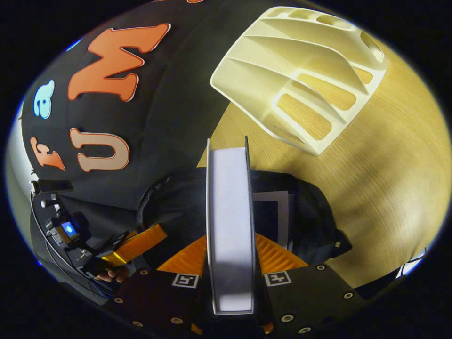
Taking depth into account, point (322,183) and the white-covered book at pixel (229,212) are 20.2 cm apart.
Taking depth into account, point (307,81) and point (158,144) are 61.6 cm apart.
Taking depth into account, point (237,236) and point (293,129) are 28.3 cm apart.
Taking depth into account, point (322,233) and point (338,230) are 3.3 cm apart.
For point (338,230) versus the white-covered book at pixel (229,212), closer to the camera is the white-covered book at pixel (229,212).
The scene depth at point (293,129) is 29.3 cm.
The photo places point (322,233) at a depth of 17.6 cm.
